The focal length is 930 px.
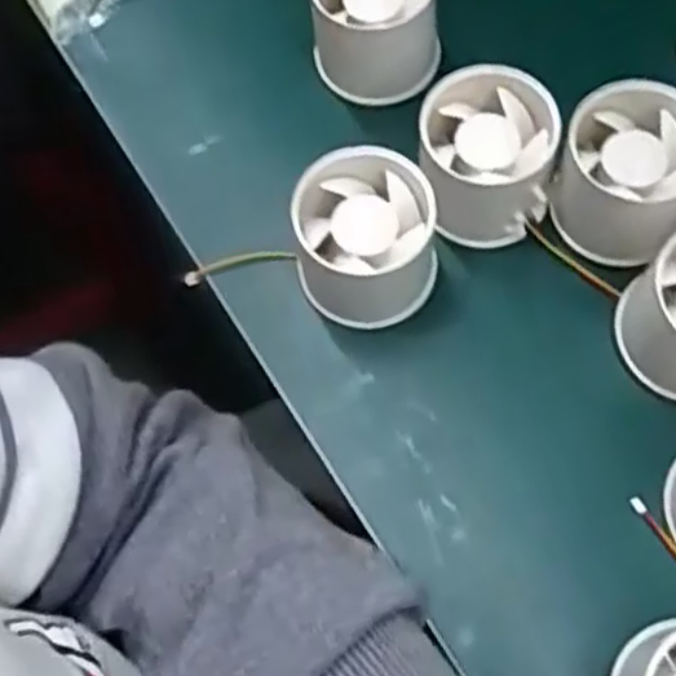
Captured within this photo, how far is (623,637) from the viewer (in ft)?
1.06

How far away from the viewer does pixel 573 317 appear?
36.2 cm

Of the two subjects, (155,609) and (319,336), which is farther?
(319,336)

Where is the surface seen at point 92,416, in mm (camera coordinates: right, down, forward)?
(-74, 23, 284)

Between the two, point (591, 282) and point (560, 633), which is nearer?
point (560, 633)

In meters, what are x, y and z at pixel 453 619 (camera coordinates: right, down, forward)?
(0.041, 0.099, 0.332)

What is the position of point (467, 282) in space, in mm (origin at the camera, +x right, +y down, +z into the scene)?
(53, -23, 373)

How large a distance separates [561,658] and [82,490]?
175mm

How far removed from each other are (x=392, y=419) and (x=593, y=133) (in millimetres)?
135

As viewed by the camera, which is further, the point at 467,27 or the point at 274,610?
the point at 467,27

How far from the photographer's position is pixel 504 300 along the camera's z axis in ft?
1.21

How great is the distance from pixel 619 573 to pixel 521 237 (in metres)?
0.13

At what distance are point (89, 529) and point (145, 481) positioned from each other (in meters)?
0.02

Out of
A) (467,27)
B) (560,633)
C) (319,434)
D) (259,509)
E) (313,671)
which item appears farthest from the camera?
(467,27)

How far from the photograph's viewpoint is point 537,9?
17.29 inches

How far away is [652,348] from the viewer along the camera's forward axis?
32.1 cm

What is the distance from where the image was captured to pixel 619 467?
13.36 inches

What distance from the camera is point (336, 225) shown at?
0.35 meters

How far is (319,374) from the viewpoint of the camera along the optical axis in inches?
14.50

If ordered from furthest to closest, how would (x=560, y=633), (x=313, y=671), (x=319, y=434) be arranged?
1. (x=319, y=434)
2. (x=560, y=633)
3. (x=313, y=671)

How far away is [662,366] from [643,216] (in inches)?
2.15

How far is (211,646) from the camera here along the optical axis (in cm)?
27.0
